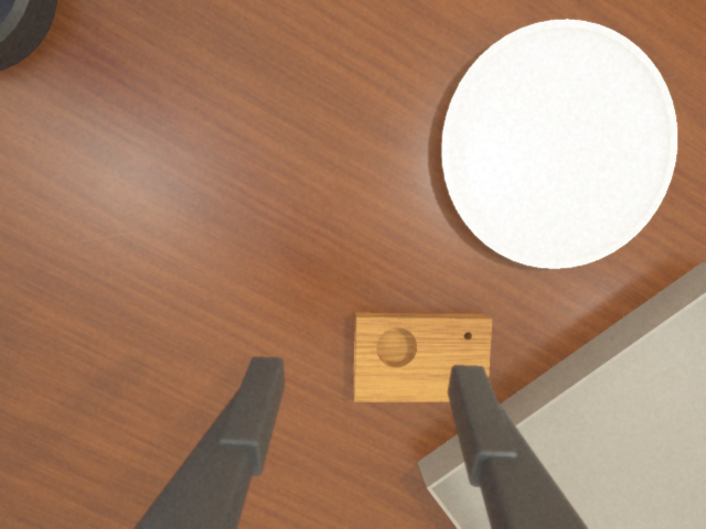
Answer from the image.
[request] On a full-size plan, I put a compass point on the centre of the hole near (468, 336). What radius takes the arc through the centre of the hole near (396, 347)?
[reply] about 40 mm
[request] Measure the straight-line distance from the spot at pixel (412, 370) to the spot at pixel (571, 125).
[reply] about 164 mm
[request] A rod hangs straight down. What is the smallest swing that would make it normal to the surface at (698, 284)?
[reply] about 90°
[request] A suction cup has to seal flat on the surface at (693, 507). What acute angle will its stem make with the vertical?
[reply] about 0°
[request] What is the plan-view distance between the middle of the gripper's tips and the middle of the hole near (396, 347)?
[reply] about 41 mm
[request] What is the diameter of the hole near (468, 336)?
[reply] about 5 mm
